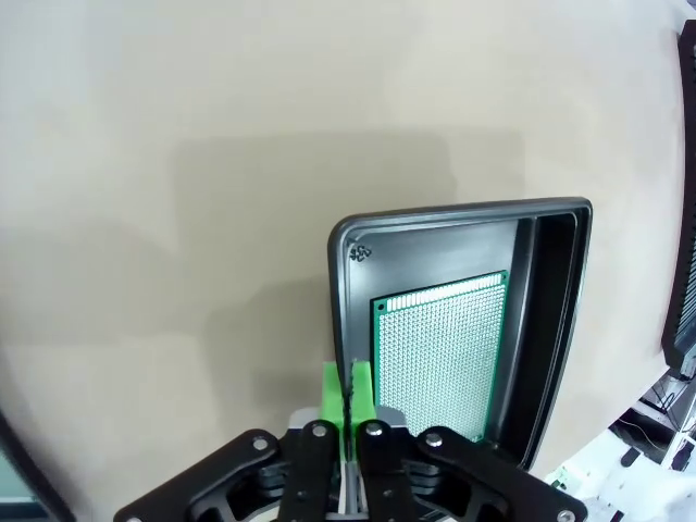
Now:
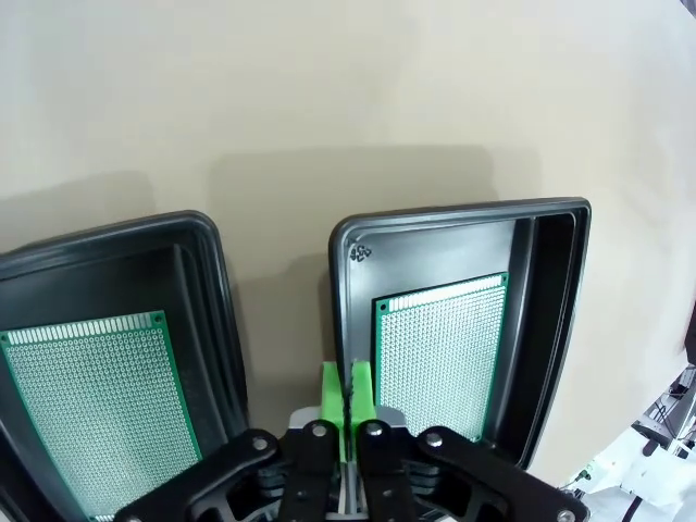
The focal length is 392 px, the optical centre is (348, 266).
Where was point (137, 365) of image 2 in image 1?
out of view
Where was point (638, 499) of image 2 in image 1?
[619, 513]
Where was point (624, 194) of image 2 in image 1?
[503, 173]
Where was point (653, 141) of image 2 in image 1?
[556, 101]
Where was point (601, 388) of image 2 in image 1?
hidden
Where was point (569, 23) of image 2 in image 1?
out of view
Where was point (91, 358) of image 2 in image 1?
out of view
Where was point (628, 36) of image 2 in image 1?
out of view
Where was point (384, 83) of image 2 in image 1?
[73, 109]
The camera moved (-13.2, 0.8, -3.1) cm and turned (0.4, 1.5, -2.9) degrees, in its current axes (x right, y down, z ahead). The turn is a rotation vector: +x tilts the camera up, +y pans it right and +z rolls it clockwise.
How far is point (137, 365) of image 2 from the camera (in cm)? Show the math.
In image 1: out of view, so can't triangulate
Estimated depth ≈ 14.4 cm
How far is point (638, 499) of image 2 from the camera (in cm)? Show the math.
In image 1: (619, 513)
Lens distortion: too large to triangulate
Estimated depth ≈ 58.0 cm
